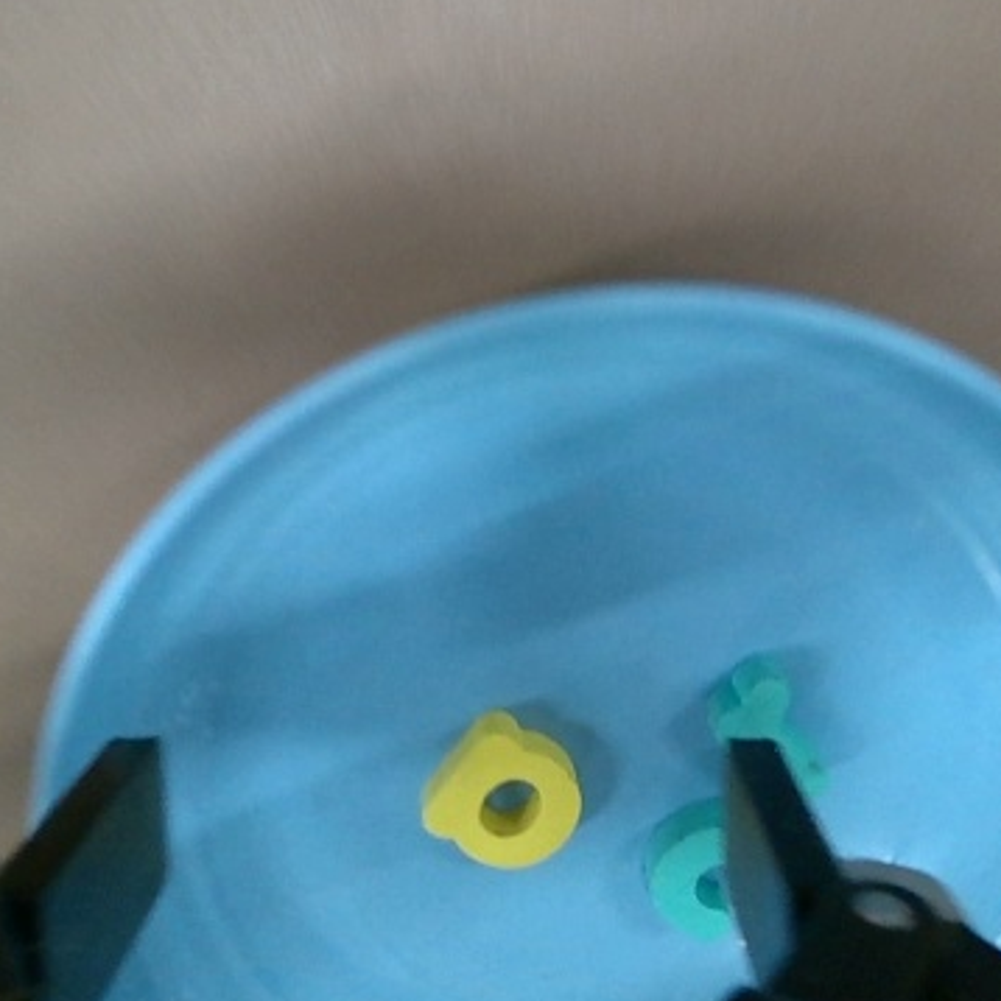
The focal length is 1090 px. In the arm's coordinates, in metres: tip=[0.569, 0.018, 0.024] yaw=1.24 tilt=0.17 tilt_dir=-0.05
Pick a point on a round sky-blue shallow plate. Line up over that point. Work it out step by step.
Round sky-blue shallow plate: pixel (454, 493)
Spot straight below the gripper: (448, 668)
Error right in the image ≈ 0.002 m
Error up in the image ≈ 0.034 m
Image right, in the arm's axes = (cos(yaw), sin(yaw)) = (cos(1.24), sin(1.24)) = (0.325, 0.946)
Image up, in the arm's axes = (-sin(yaw), cos(yaw)) = (-0.946, 0.325)
Move = error right · image right + error up · image up = 0.002 · (0.325, 0.946) + 0.034 · (-0.946, 0.325) = (-0.032, 0.013) m
Goal = tip + move = (0.569, 0.018) + (-0.032, 0.013) = (0.537, 0.031) m
Distance to move = √((-0.032)² + 0.013²) = 0.035 m
Already lined up (within 0.02 m)? 0.035 ≥ 0.02, so no
